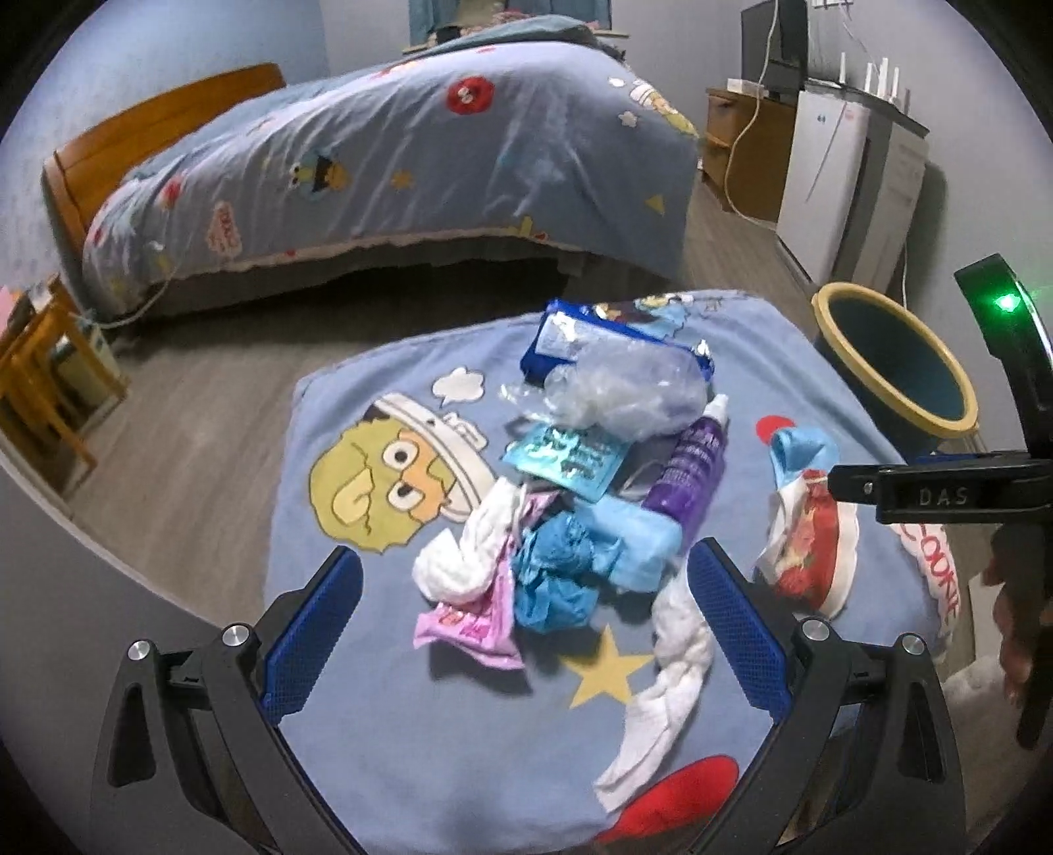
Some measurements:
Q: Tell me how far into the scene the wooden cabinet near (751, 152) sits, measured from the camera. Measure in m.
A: Somewhere near 1.02 m.
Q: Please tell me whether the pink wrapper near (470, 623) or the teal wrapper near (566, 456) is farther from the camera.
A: It's the teal wrapper.
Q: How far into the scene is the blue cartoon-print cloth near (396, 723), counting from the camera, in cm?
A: Roughly 18 cm from the viewpoint.
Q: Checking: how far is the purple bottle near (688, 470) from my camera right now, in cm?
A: Its depth is about 24 cm.
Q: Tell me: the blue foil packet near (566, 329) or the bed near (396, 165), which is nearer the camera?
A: The blue foil packet is closest.
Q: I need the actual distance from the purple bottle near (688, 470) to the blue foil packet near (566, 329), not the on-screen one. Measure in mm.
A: I'd say 143 mm.
